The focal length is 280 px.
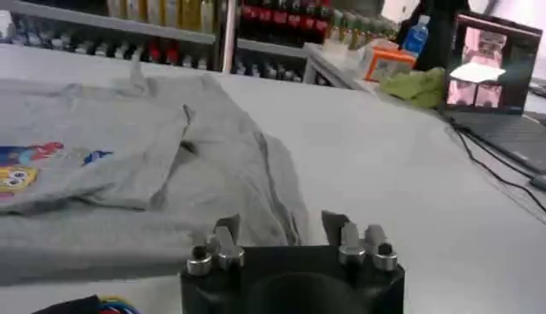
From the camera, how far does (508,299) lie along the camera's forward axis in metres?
0.261

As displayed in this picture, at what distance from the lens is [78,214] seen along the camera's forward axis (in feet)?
0.783

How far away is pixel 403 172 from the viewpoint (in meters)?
0.426

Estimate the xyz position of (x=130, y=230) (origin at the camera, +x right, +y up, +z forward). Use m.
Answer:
(-0.124, -0.058, 0.237)

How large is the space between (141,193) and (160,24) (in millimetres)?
1178

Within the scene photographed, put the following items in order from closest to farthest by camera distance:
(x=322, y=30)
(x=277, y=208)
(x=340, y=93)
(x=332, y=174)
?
(x=277, y=208) → (x=332, y=174) → (x=340, y=93) → (x=322, y=30)

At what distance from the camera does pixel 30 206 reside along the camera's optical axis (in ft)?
0.759

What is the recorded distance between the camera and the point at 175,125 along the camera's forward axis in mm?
395

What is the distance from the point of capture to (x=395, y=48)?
89.4 centimetres

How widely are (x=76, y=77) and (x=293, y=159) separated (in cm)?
38.9

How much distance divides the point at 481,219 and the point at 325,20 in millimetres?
1260

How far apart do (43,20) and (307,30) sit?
1.211 meters

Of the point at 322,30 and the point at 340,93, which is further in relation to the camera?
the point at 322,30

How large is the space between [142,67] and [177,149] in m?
0.310

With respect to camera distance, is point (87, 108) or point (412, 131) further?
point (412, 131)

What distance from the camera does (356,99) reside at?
26.98 inches

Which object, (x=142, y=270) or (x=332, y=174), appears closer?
(x=142, y=270)

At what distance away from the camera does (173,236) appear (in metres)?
0.241

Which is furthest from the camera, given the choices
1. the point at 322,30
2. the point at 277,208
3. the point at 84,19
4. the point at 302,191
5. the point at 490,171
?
the point at 322,30

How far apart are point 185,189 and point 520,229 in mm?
424

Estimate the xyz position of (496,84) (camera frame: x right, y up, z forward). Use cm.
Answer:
(60.3, 21.2, 76.7)

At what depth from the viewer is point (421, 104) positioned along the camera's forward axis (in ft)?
2.468

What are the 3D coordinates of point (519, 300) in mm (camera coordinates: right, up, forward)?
(229, -130, 263)
